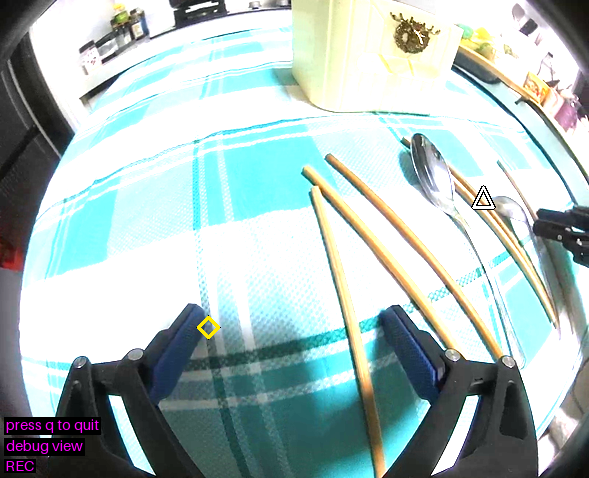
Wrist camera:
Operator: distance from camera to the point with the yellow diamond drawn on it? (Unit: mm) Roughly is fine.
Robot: 107 millimetres.
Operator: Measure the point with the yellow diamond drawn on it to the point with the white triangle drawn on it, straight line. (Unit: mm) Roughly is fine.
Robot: 226 millimetres.
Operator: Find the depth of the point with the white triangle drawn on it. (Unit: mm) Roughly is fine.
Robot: 141 millimetres.
